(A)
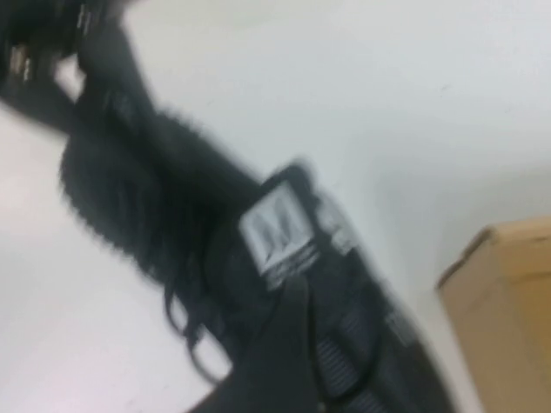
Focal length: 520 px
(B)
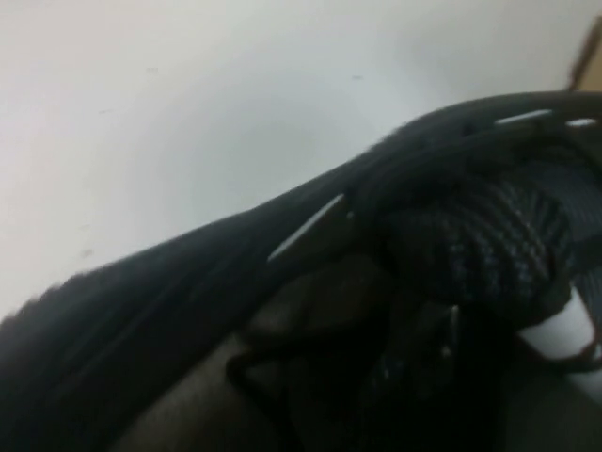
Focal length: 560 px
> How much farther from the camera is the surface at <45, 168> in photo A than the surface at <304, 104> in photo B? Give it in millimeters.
103mm
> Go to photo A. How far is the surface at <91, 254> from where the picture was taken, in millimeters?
approx. 501mm
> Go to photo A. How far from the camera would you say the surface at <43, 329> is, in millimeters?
approx. 465mm
